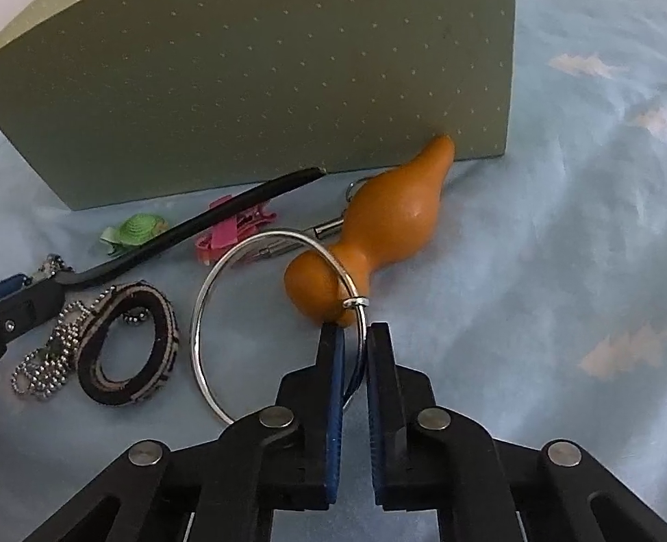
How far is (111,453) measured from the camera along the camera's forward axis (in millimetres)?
125

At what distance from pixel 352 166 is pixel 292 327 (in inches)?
2.85

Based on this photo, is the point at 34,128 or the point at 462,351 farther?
the point at 34,128

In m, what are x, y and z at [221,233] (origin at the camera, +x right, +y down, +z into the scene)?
(-0.043, -0.014, 0.156)

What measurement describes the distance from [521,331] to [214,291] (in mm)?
109

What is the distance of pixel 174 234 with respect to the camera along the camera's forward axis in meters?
0.16

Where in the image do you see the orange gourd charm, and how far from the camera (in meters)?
[376,223], 0.130 meters

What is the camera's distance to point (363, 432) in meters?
0.11

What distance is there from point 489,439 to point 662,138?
0.17 meters

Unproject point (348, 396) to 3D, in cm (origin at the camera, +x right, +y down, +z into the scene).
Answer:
(0.4, 3.6, 11.7)

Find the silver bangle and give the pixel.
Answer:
(218, 318)

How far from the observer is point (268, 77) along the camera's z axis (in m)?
0.13

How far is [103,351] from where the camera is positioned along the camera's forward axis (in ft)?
0.49

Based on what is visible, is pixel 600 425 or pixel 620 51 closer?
pixel 600 425

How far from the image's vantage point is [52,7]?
0.18m

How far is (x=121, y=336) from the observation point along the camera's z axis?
15.2cm

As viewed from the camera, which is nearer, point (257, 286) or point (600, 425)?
point (600, 425)

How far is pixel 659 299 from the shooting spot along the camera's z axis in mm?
109

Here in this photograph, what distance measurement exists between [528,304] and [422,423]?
6.9 centimetres
